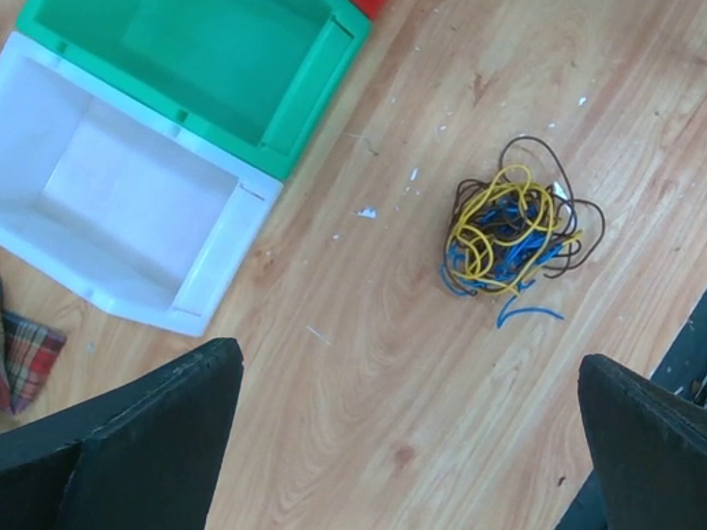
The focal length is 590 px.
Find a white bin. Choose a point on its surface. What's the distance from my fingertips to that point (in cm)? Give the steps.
Where the fingertips would meet: at (407, 357), depth ≈ 14.9 cm
White bin: at (79, 180), depth ≈ 43.7 cm
Ahead = object depth - fingertip depth = 43.7 - 14.9 = 28.8 cm
Right of the fingertips ≈ -24.6 cm
Down from the fingertips ≈ -9.5 cm
Total distance = √(ahead² + right² + down²) = √(28.8² + (-24.6)² + (-9.5)²) = 39.0 cm
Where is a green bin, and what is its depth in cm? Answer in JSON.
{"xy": [220, 32], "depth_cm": 42.6}
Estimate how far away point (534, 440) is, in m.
0.41
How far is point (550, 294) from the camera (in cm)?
40.7
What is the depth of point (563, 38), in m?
0.40
